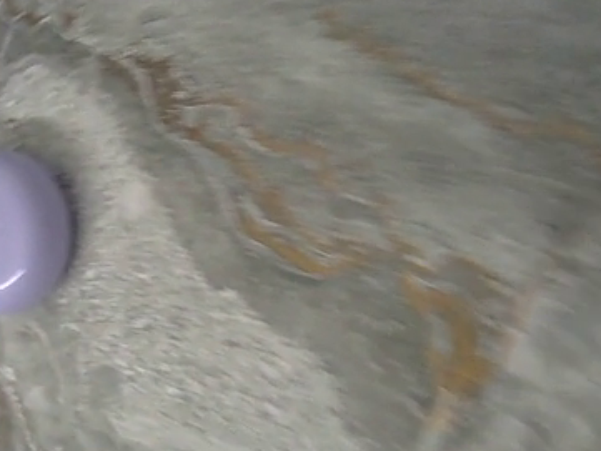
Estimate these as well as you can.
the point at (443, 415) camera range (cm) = 14.8
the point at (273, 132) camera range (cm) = 16.4
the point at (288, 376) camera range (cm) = 16.2
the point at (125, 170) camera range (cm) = 18.2
